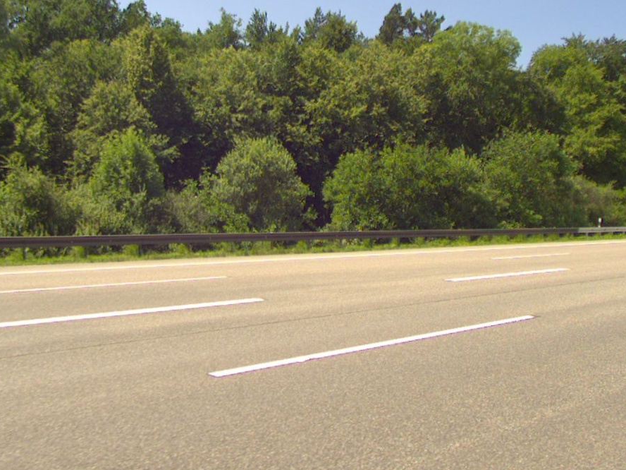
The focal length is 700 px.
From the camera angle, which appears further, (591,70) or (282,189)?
(591,70)

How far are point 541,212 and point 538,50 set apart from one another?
35983mm

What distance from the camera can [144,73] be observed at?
4313 cm

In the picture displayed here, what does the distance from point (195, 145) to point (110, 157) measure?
14.3 meters

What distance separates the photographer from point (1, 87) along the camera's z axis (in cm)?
3448

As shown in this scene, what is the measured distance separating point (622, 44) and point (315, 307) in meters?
83.6

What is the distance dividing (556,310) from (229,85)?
35.7 m

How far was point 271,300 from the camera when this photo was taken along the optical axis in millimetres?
11891

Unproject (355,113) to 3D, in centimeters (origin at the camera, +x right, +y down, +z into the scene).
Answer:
(275, -777, 4714)

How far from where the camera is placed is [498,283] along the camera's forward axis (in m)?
15.7

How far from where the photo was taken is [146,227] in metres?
27.3

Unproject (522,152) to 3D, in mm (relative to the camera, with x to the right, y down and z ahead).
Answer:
(14607, -5620, 51215)

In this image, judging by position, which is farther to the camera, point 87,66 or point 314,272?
point 87,66

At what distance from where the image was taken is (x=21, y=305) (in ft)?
34.6

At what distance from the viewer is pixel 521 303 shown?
40.0 feet

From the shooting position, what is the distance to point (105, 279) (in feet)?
48.5

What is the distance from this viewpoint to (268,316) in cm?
1000

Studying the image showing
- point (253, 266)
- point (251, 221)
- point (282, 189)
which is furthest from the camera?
point (282, 189)

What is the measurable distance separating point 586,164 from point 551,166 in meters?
15.2

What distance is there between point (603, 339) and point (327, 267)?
11.0 metres

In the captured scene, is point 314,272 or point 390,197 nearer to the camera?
point 314,272

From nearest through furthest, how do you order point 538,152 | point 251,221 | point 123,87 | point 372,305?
point 372,305 → point 251,221 → point 123,87 → point 538,152

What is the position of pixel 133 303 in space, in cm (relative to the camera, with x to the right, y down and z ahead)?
(-294, 107, 1127)
